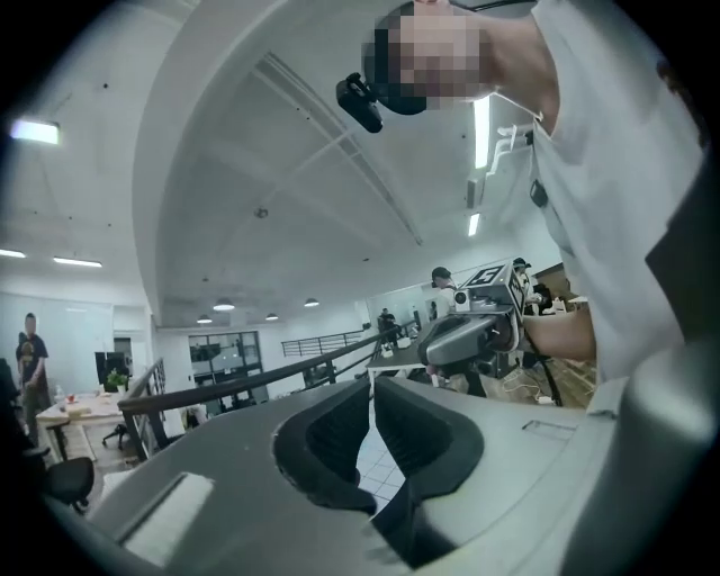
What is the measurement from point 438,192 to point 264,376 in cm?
460.6

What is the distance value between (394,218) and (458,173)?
1954 mm

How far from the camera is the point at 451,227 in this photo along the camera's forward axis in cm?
525.2

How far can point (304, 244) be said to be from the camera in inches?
185.33

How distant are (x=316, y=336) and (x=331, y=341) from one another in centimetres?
64.1

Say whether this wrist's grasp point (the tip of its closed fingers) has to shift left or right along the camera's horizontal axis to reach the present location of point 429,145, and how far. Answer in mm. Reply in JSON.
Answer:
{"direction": "right", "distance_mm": 1103}

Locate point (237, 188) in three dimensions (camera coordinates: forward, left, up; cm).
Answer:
(229.8, 216.2, 174.8)

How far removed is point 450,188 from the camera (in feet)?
11.03

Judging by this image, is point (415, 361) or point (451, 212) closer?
point (415, 361)

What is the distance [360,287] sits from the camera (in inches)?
260.99

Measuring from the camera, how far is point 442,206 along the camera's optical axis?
407.5 cm

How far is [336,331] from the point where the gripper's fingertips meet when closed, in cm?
682.1

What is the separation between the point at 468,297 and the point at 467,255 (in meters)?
6.53

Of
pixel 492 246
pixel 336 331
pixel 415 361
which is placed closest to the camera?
pixel 415 361

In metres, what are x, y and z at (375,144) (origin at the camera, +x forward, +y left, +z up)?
(2.167, -0.186, 2.247)

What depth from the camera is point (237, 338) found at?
236.24 inches

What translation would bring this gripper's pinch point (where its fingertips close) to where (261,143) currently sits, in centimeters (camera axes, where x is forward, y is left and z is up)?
(161.7, 142.1, 209.0)

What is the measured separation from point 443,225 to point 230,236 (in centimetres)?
610.6

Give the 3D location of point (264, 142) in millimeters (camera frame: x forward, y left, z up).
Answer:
(1734, 1366, 2051)

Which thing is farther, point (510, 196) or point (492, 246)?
point (492, 246)

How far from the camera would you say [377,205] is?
147.05 inches

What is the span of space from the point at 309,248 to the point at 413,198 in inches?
126.35

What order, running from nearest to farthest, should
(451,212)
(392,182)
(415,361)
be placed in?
(415,361), (392,182), (451,212)

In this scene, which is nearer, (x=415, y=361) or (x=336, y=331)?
(x=415, y=361)

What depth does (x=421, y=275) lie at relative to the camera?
6.21 m

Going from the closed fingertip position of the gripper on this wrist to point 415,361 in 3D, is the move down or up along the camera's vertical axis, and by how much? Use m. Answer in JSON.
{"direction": "down", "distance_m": 0.859}

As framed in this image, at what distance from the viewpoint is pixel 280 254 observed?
476.0cm
